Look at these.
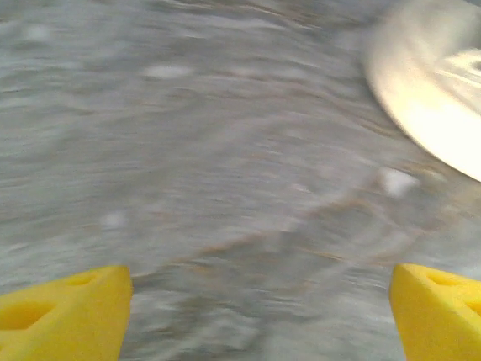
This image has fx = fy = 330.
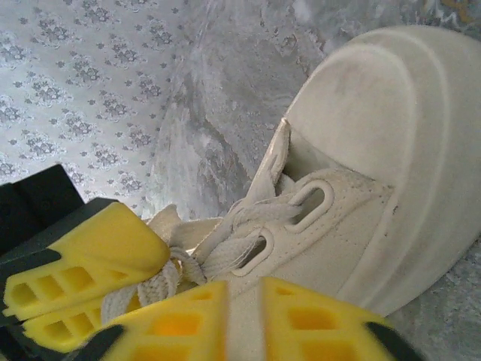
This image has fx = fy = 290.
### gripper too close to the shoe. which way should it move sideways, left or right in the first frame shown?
Left

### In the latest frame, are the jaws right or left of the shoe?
Left

